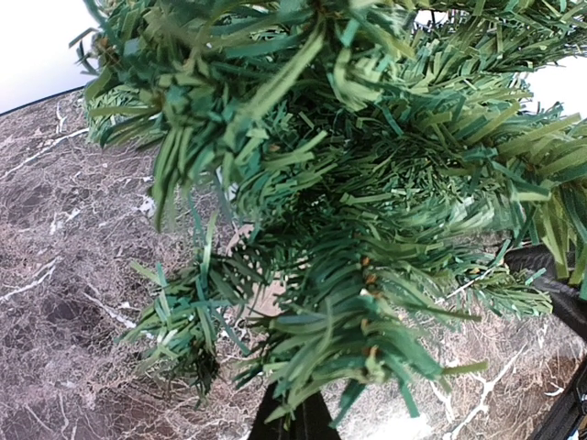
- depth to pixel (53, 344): 22.9 cm
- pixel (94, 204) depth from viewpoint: 30.6 cm
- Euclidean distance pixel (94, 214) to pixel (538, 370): 60.7 cm
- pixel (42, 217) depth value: 28.4 cm
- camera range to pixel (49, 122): 34.4 cm
